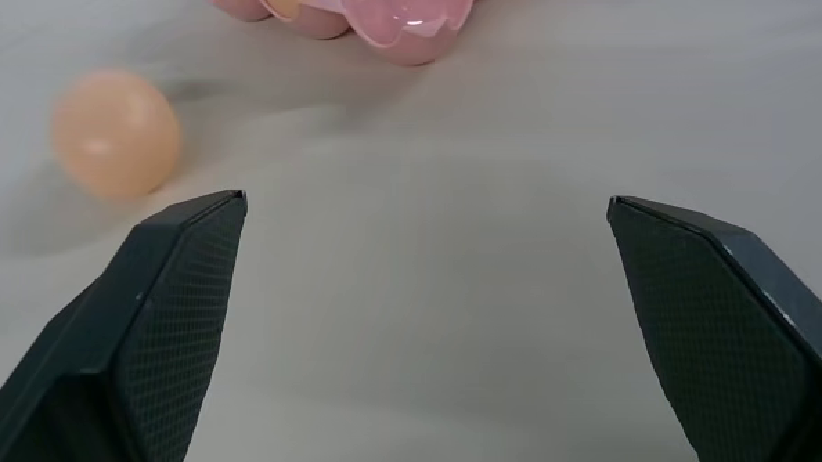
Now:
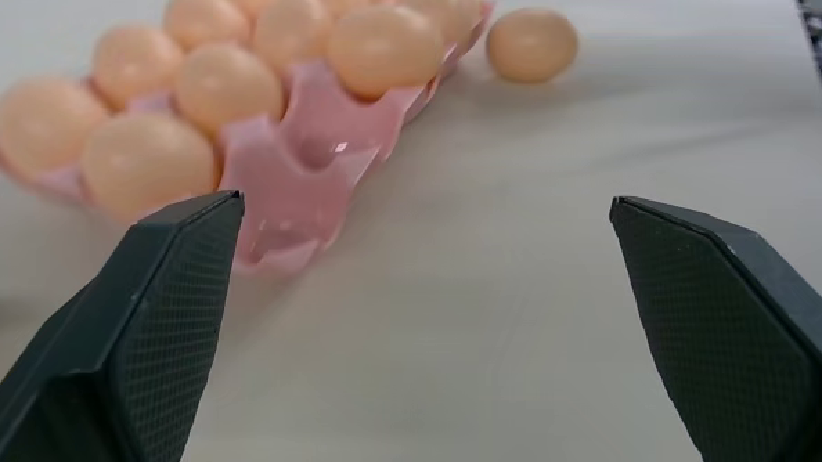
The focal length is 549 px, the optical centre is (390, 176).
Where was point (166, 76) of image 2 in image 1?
out of view
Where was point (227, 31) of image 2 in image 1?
out of view
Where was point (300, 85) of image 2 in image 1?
out of view
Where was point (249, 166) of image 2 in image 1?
out of view
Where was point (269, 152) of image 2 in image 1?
out of view
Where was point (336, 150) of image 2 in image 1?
out of view
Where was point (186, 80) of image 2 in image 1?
out of view
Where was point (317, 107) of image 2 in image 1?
out of view
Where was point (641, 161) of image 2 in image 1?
out of view
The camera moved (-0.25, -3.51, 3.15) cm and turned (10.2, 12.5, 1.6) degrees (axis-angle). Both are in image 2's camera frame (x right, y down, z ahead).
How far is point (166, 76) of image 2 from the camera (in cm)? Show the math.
Match in image 1: out of view, so can't triangulate
Depth ≈ 20.3 cm
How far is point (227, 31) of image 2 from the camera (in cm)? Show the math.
Match in image 1: out of view, so can't triangulate
Depth ≈ 24.1 cm
